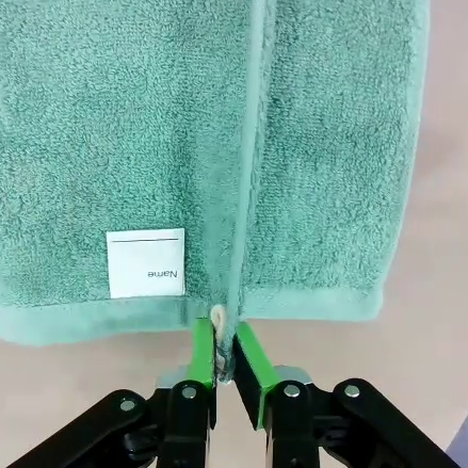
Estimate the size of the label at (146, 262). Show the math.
Actual span ~ 3.2 cm
Edge pixels: (107, 265), (183, 261)
Apparent span = sqrt((183 - 107)**2 + (265 - 261)**2) = 76 px
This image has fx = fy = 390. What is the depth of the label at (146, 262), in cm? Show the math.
Depth = focal length * actual span / apparent span = 390 * 3.2 / 76 = 16.4 cm
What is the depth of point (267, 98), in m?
0.141
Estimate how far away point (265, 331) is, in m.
0.194
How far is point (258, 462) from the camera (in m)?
0.242
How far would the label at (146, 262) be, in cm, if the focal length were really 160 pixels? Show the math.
Depth = focal length * actual span / apparent span = 160 * 3.2 / 76 = 6.7 cm
